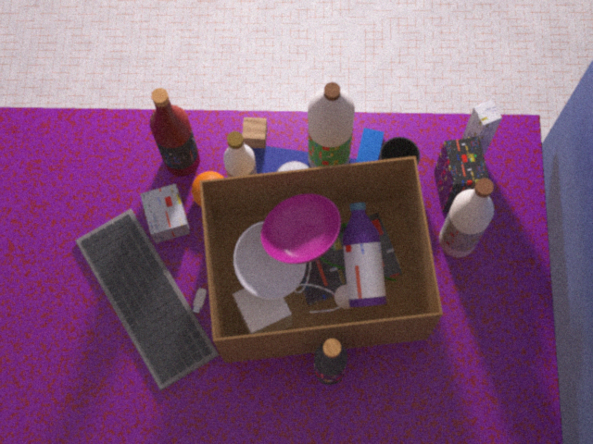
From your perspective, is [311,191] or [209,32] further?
[209,32]

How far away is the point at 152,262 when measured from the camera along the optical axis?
71.25 inches

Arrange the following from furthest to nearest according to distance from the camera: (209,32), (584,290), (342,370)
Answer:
(209,32) → (584,290) → (342,370)

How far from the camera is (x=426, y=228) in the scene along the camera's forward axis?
5.284ft

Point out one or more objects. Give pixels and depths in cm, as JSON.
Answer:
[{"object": "cube", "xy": [255, 132], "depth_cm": 186.4}, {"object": "keyboard", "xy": [146, 300], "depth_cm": 178.8}]

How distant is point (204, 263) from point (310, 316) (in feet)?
0.80

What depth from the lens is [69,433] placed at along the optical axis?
1.72 metres

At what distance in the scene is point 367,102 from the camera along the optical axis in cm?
268.4

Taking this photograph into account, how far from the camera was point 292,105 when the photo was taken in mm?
2683

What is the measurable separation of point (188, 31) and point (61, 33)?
39.2 cm

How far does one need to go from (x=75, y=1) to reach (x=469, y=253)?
5.324 ft

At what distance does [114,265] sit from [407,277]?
58.9cm

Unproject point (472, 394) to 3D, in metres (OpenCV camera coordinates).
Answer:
(0.338, 0.333, 1.732)

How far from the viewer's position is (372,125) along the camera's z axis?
6.294 feet

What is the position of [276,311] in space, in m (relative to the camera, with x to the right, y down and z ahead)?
(-0.037, 0.168, 1.687)

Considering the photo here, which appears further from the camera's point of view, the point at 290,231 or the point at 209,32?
the point at 209,32

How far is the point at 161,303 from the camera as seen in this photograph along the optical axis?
1785 millimetres

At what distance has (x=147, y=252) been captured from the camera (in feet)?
5.97
